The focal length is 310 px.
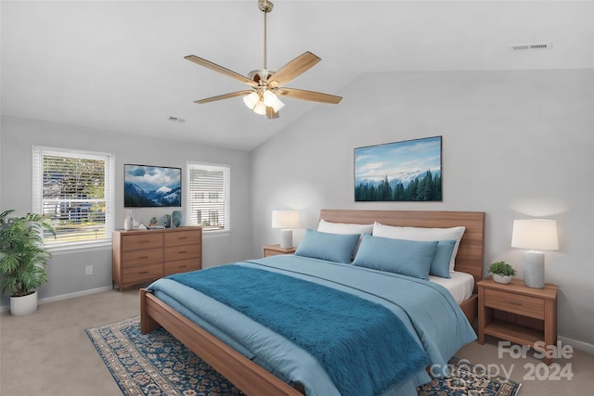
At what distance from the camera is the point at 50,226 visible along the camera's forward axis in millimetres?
3771

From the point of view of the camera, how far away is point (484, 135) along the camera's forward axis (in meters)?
3.18

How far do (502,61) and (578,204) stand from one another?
1.46 metres

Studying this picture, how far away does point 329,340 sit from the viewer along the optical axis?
1648 millimetres

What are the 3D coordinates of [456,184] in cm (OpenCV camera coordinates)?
(173, -15, 339)

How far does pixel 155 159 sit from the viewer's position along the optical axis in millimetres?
4883

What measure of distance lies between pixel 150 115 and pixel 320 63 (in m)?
2.37

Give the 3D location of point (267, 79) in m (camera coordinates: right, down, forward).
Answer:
(-0.21, -0.87, 2.28)

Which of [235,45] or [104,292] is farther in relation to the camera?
[104,292]

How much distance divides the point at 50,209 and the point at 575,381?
5.63 metres

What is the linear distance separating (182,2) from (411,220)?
3.15 metres

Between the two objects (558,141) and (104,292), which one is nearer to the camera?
(558,141)

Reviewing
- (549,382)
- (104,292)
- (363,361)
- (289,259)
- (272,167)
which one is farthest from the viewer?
(272,167)

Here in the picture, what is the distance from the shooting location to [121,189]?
14.9ft

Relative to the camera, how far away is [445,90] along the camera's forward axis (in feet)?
11.3

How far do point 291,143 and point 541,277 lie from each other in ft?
12.1

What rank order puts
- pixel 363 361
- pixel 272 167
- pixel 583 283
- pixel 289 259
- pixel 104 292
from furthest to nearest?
1. pixel 272 167
2. pixel 104 292
3. pixel 289 259
4. pixel 583 283
5. pixel 363 361

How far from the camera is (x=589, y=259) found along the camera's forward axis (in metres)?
2.65

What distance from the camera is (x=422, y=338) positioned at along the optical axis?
2031 millimetres

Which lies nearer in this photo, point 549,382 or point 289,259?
point 549,382

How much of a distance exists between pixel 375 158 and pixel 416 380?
9.05 ft

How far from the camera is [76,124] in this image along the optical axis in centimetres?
415

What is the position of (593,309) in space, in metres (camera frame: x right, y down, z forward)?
(2.51, 0.94, 2.64)
